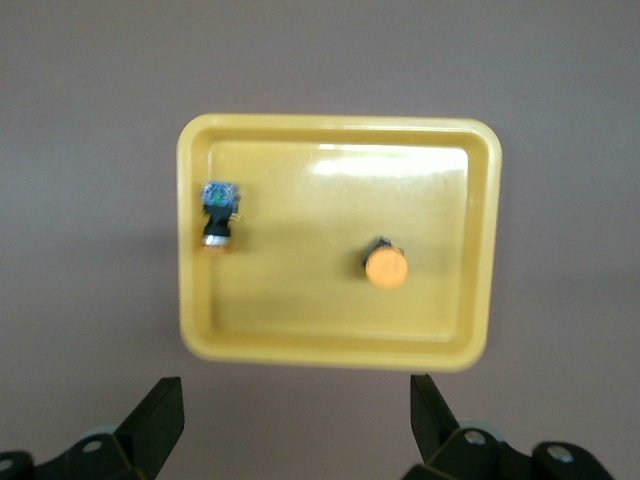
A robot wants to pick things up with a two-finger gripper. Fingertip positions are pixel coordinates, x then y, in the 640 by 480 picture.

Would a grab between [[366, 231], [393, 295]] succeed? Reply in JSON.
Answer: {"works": true}

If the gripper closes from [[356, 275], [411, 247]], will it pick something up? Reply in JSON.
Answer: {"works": true}

